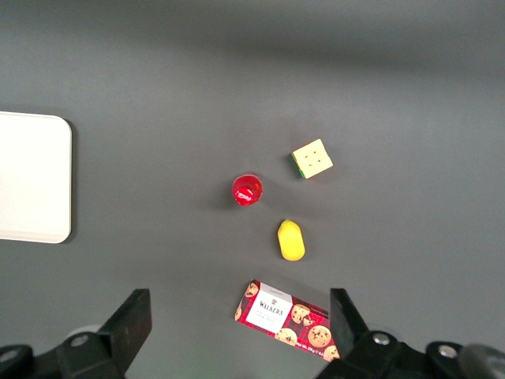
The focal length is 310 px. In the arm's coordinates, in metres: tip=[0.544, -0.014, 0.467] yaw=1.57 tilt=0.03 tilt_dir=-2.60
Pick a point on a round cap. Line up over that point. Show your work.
Round cap: pixel (246, 191)
Going straight down, the gripper lands at: (254, 202)
Gap right in the image ≈ -0.012 m
Gap up in the image ≈ 0.018 m
Image right, in the arm's axes = (cos(yaw), sin(yaw)) = (cos(1.57), sin(1.57)) = (0.001, 1.000)
Image up, in the arm's axes = (-sin(yaw), cos(yaw)) = (-1.000, 0.001)
Move = gap right * image right + gap up * image up = -0.012 * (0.001, 1.000) + 0.018 * (-1.000, 0.001) = (-0.018, -0.012) m
Goal = tip + move = (0.544, -0.014) + (-0.018, -0.012) = (0.526, -0.026) m
Distance to move = sqrt((-0.018)^2 + (-0.012)^2) = 0.022 m
Already lined up (within 0.02 m)? 0.022 >= 0.02, so no
